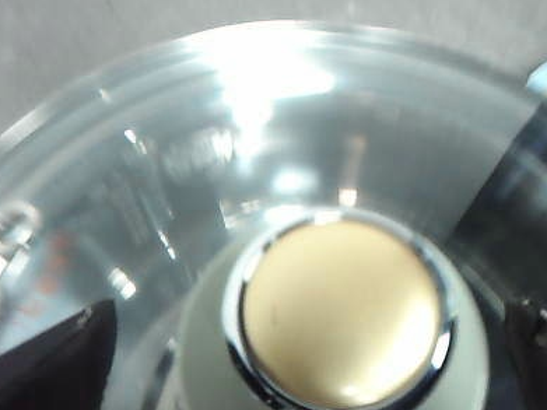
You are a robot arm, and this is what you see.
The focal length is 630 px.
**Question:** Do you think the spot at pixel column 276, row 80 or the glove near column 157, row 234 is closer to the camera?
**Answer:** I can't answer that: there isn't a glove in the photo.

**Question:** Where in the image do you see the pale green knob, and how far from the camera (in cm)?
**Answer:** column 342, row 326, 12.3 centimeters

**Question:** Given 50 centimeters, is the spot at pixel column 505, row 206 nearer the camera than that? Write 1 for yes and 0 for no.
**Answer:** 1

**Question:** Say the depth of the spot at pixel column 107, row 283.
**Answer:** Depth: 23.8 centimeters.

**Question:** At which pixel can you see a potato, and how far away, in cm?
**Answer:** There isn't a potato in this view.

